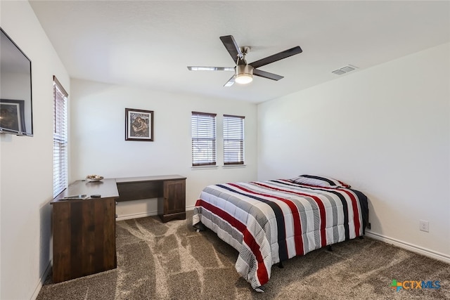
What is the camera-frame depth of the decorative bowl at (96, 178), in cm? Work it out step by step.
Edge pixels: (85, 178), (103, 178)
True span parallel to the image plane ≈ 28.6 cm
Apparent span = 103 - 85 = 18 px
Focal length ≈ 220 px
Distance from the camera = focal length * true span / apparent span = 220 * 28.6 / 18 = 349.6 cm
